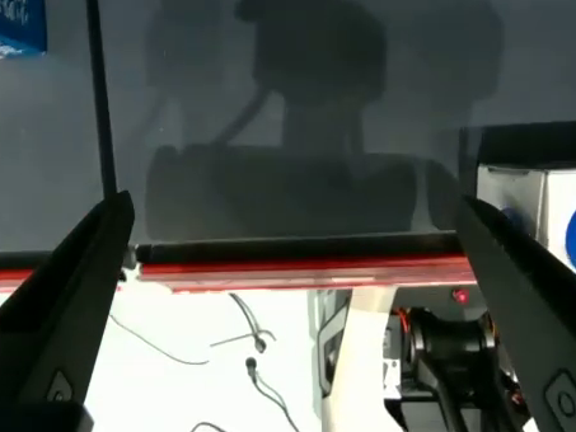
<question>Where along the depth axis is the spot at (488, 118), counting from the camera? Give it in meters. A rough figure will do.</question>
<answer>0.16 m</answer>
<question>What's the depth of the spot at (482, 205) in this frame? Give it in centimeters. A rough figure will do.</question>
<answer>12 cm</answer>
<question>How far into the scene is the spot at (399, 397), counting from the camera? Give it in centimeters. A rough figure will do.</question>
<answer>85 cm</answer>
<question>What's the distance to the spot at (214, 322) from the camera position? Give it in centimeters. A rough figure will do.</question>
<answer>110 cm</answer>
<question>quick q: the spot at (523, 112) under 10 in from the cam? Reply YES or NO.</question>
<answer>YES</answer>
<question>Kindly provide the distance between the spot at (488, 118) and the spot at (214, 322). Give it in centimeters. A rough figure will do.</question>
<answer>103 cm</answer>
